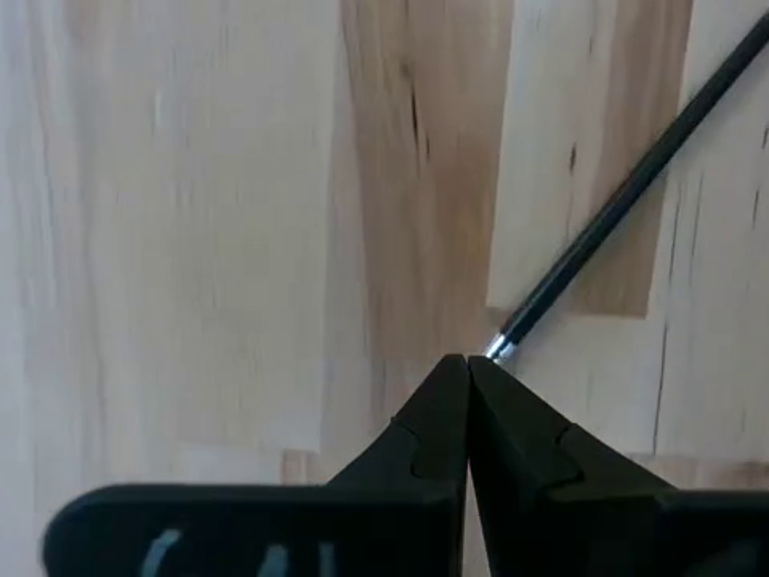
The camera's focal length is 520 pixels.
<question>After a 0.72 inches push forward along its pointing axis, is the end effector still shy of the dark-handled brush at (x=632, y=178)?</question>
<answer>Yes</answer>
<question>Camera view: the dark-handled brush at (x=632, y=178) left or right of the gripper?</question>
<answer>Right</answer>
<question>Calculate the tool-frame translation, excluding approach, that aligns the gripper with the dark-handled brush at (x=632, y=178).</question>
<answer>Right 1.7 inches, then up 1.5 inches</answer>
